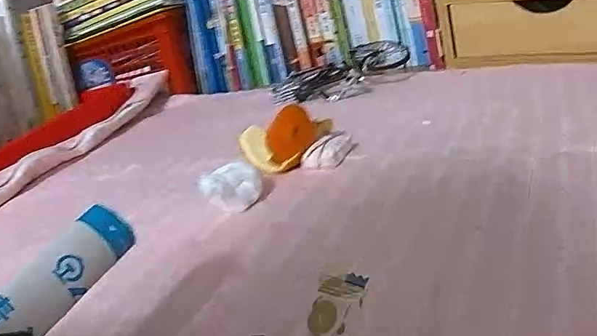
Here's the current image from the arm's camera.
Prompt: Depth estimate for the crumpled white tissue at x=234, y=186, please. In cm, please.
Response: 36.7 cm

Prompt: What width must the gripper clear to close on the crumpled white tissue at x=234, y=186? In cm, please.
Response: 4.1 cm

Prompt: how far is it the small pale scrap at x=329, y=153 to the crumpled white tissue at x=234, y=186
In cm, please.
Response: 8.1 cm

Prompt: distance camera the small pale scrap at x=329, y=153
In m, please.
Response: 0.406 m

